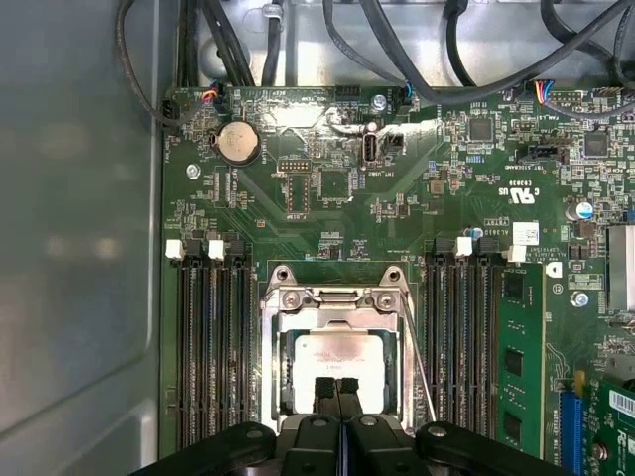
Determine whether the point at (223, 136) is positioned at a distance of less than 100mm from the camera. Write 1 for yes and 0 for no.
0

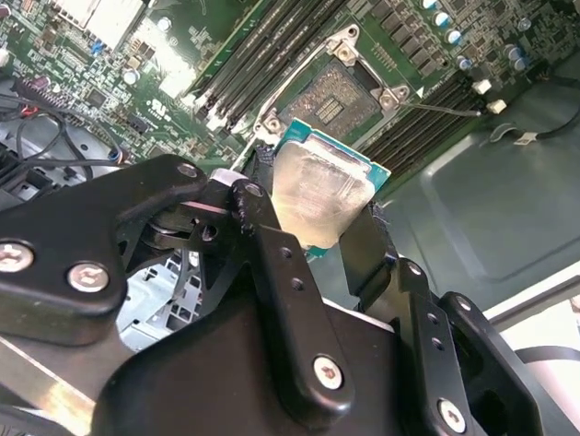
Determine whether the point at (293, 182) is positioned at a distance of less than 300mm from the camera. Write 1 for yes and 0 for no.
1

